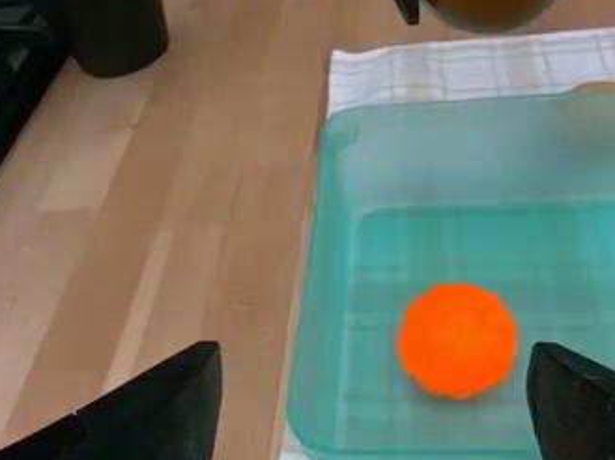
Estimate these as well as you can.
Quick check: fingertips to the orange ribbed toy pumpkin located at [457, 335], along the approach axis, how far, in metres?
About 0.13 metres along the axis.
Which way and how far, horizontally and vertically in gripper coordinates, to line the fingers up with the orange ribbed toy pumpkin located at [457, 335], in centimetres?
Move 5 centimetres right and 6 centimetres down.
